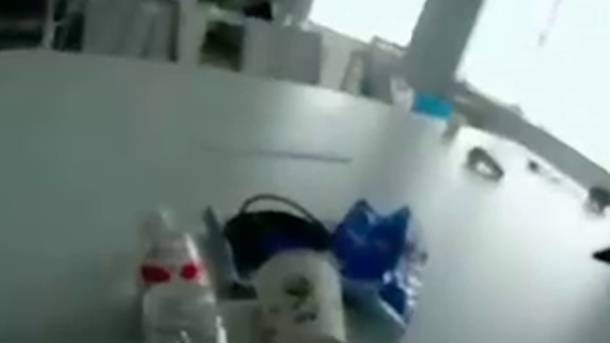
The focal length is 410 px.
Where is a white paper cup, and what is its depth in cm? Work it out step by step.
Position in the image: (297, 283)
Endpoints: (262, 317), (341, 305)
Apparent size = sqrt((341 - 262)**2 + (317 - 305)**2) = 80 px
Real size ~ 6.0 cm
Depth = focal length * real size / apparent size = 410 * 6.0 / 80 = 30.8 cm
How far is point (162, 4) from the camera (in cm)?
149.5
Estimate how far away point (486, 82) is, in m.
2.654
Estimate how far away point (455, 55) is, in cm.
284.3
